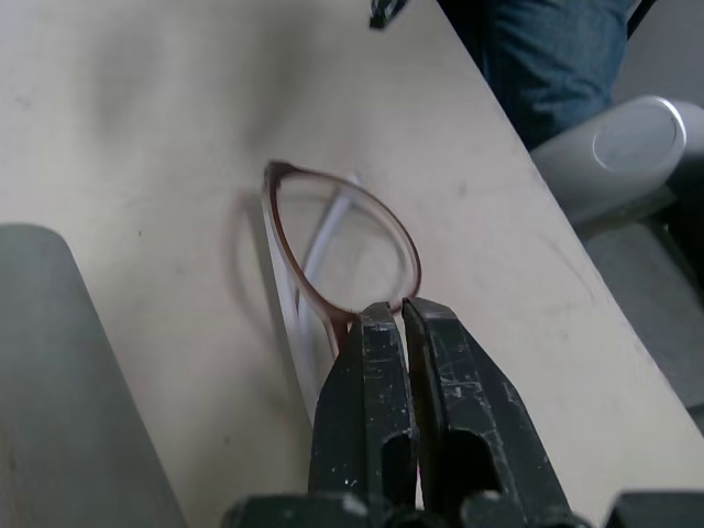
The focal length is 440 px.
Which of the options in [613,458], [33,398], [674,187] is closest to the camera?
[33,398]

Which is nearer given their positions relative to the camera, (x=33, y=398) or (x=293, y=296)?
(x=33, y=398)

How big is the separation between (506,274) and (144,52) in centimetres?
16.6

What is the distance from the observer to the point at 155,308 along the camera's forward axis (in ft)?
0.434

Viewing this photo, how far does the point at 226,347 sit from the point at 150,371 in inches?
0.88

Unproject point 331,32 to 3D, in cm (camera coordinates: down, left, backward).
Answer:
(-10.2, 0.9, -18.5)

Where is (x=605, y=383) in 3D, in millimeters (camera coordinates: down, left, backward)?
(37, -81, -136)

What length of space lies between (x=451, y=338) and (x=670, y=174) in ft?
0.995

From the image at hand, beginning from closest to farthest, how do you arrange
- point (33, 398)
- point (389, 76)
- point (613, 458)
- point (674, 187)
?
point (33, 398), point (613, 458), point (389, 76), point (674, 187)

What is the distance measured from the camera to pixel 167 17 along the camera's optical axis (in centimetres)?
18.2

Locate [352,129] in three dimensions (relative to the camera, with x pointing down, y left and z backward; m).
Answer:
(-0.053, 0.000, -0.166)

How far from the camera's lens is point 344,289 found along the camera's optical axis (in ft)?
0.458

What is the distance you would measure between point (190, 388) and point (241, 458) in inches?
0.96

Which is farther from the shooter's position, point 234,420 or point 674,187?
point 674,187

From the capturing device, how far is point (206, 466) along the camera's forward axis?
11.6cm

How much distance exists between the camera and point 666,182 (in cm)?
29.5

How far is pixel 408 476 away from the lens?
0.207ft

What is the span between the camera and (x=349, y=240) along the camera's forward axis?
0.147 meters

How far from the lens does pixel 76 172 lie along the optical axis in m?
0.149

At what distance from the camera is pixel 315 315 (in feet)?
0.430

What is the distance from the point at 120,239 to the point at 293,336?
0.067 metres

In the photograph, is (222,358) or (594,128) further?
(594,128)
